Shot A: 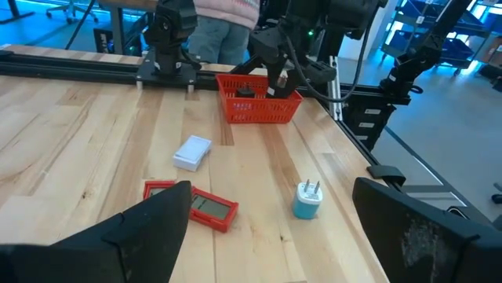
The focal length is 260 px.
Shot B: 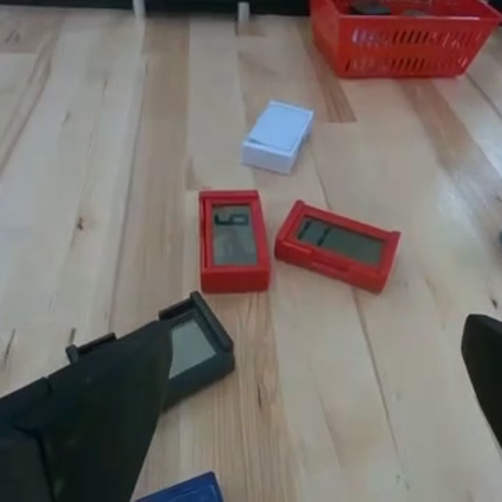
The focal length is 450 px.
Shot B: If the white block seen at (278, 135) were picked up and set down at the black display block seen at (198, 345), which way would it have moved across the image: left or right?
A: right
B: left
B
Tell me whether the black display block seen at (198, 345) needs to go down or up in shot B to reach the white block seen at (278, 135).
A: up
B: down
A
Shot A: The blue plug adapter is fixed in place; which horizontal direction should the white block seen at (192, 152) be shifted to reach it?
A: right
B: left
A
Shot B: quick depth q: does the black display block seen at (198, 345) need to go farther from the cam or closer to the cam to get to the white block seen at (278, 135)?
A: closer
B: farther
B
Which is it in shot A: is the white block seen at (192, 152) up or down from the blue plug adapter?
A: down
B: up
B
